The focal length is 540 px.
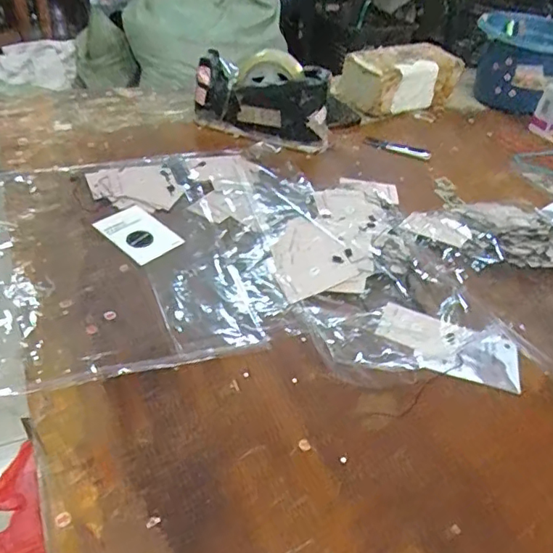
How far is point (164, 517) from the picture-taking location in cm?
38.3

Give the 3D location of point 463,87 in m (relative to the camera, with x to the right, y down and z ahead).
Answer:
(0.350, -0.354, 1.016)

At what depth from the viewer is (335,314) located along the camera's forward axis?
1.793 ft

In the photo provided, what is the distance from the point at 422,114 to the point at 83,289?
65.9 cm

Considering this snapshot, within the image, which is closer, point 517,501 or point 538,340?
point 517,501

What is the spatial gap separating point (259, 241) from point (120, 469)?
1.010 ft

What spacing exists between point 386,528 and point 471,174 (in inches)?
22.36

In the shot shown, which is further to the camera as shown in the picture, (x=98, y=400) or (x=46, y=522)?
(x=98, y=400)

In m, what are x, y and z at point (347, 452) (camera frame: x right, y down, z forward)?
(0.058, 0.143, 0.439)

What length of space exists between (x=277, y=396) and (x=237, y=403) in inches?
1.39

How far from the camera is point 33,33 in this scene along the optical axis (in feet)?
7.993

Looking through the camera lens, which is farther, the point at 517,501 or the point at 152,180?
the point at 152,180

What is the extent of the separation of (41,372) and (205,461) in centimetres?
16.6

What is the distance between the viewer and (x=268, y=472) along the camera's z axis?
0.418 meters

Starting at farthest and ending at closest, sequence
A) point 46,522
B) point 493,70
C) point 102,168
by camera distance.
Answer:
1. point 493,70
2. point 102,168
3. point 46,522

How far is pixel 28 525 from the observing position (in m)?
0.664

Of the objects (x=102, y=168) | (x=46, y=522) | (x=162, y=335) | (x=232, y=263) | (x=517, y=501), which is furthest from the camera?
(x=102, y=168)

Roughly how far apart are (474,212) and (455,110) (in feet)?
1.226

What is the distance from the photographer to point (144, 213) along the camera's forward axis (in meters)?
0.641

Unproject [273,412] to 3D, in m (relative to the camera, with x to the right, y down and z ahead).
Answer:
(-0.002, 0.116, 0.461)

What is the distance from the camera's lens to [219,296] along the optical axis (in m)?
0.553

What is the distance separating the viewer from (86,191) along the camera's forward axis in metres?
0.664

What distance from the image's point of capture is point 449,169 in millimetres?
813
